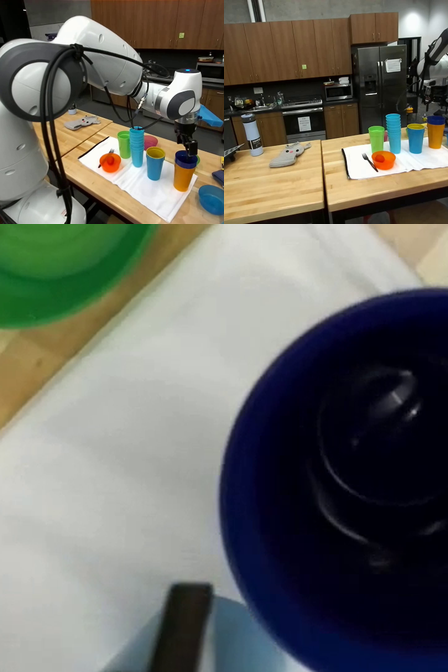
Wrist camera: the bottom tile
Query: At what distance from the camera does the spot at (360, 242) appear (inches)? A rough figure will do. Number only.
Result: 14
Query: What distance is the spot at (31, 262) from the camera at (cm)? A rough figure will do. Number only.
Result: 37
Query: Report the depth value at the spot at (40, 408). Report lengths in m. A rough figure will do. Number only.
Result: 0.38
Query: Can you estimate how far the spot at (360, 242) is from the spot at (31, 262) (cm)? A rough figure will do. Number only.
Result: 13
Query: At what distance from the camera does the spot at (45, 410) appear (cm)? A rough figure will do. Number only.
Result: 38
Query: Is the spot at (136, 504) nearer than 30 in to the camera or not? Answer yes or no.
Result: Yes
